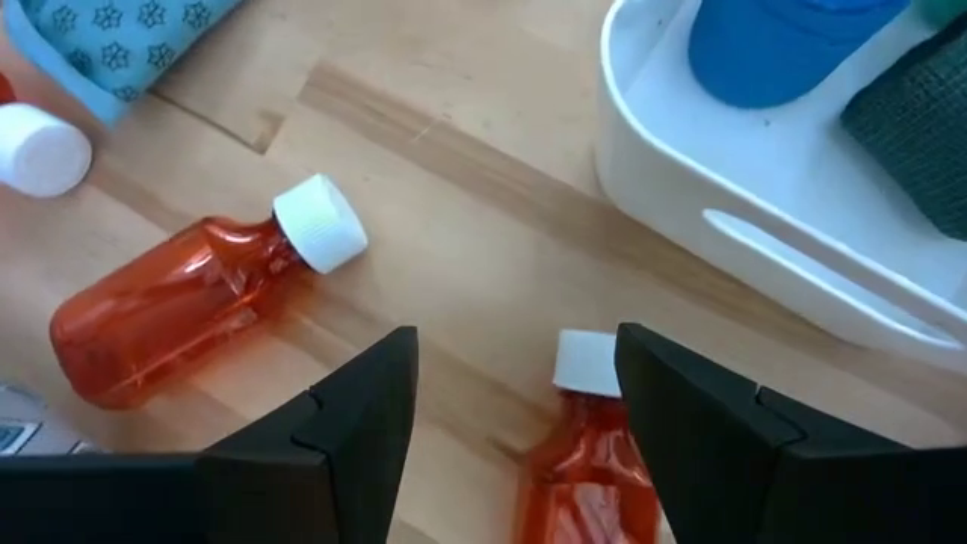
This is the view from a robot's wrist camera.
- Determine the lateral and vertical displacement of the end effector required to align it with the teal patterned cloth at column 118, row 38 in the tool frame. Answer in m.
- Left by 0.140 m, up by 0.072 m
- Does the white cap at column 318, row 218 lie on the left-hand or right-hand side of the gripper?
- Left
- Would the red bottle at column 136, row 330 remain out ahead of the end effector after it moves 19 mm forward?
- Yes
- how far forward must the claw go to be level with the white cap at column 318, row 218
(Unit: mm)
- 55 mm
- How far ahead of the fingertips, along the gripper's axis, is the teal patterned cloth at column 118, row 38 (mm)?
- 95 mm
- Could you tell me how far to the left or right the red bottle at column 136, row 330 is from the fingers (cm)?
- Left by 12.1 cm
